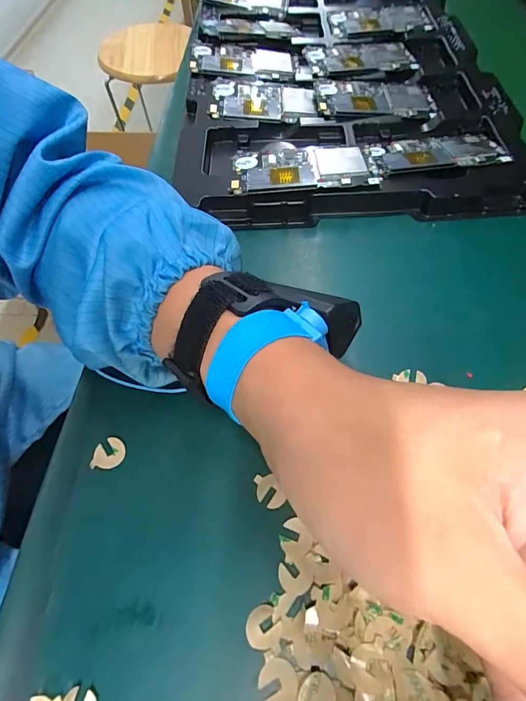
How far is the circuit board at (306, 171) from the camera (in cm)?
33.4
